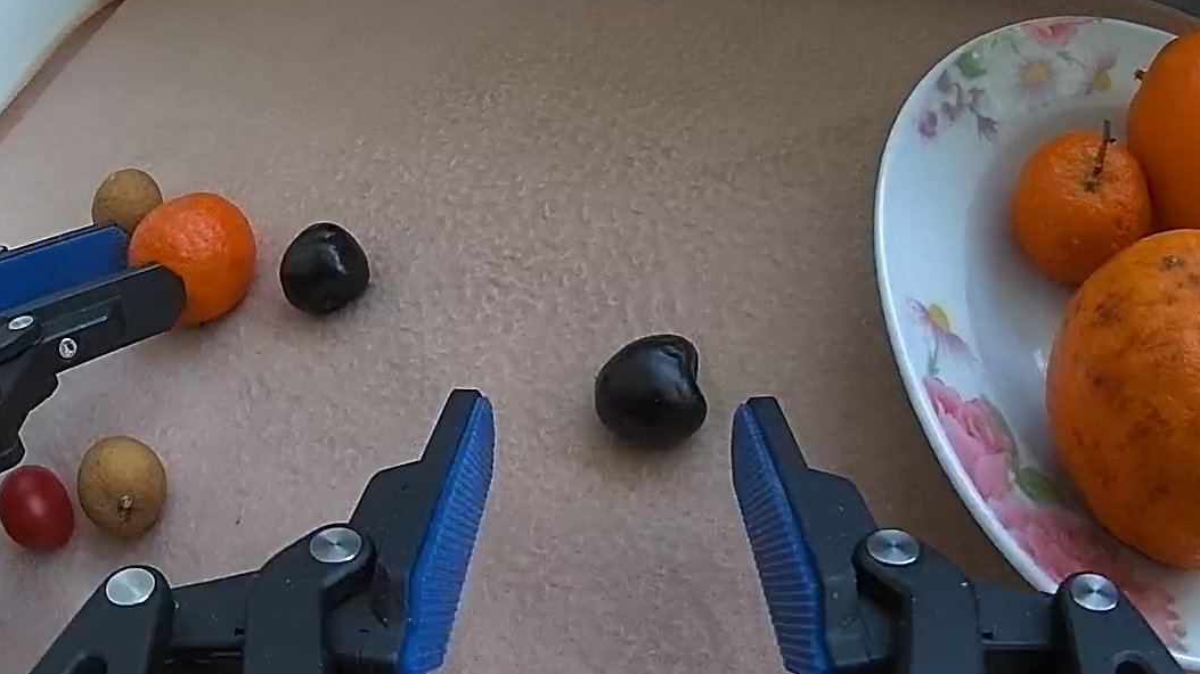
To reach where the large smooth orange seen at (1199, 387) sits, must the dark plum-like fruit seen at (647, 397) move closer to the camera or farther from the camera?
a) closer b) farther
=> a) closer
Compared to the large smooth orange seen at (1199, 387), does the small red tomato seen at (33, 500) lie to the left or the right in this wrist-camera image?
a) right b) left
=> b) left
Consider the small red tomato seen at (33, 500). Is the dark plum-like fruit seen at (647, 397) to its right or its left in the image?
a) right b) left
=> a) right
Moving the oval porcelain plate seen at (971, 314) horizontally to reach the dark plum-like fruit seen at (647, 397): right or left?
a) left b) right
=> a) left
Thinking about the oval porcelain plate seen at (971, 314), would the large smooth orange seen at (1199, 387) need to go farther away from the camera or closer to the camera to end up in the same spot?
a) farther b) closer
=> a) farther
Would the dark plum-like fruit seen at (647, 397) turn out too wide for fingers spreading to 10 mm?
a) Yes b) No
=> a) Yes
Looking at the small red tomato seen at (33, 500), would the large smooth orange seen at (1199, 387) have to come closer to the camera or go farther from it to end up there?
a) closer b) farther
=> b) farther
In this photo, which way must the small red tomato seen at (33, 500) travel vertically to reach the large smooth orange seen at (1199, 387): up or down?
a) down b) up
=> b) up
